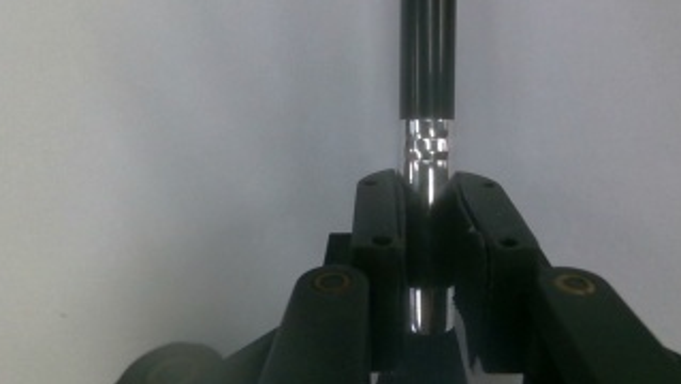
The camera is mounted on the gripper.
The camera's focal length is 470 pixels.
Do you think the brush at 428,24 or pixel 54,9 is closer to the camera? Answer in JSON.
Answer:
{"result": "brush at 428,24"}
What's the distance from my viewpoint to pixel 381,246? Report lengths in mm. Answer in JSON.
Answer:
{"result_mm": 73}
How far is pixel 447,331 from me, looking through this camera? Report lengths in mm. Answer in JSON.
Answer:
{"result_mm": 88}
